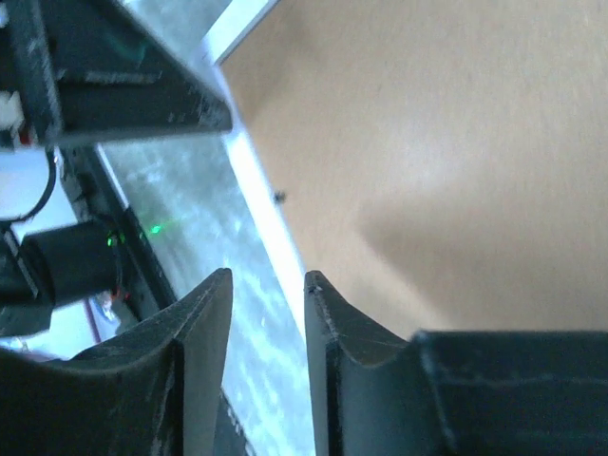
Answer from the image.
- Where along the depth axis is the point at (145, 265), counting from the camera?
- 12.6 inches.
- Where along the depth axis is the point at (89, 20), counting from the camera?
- 6.1 inches.
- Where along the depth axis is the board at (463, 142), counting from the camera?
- 5.7 inches.
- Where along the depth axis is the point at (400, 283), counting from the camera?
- 6.9 inches.
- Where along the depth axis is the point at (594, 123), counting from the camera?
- 4.8 inches.
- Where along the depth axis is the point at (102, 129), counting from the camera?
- 6.2 inches.
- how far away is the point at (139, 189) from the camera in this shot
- 12.3 inches.
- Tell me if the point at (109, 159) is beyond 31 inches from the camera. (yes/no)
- No.
